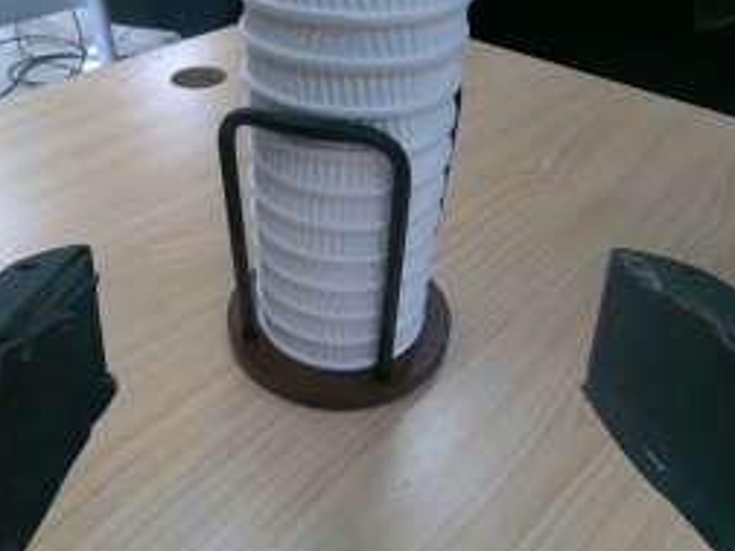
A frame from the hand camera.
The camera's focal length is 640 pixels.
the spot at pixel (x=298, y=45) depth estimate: 0.19 m
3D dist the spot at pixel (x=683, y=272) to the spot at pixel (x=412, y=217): 0.15 m
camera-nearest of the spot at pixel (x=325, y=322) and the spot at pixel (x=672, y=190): the spot at pixel (x=325, y=322)
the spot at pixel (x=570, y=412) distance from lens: 0.28 m
